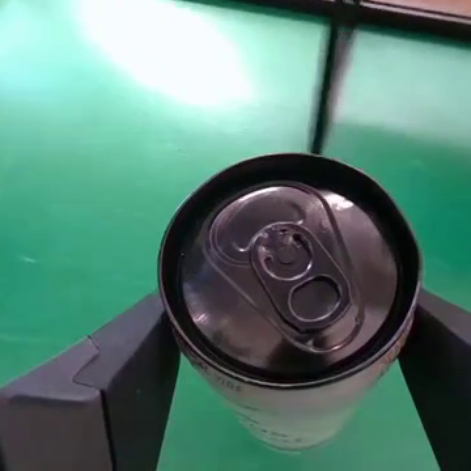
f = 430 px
the Spindrift can how wide
Give it in inches. Digits only.
Answer: 2.1
What depth does the camera see the Spindrift can at (inches)? Digits only.
Answer: 3.4
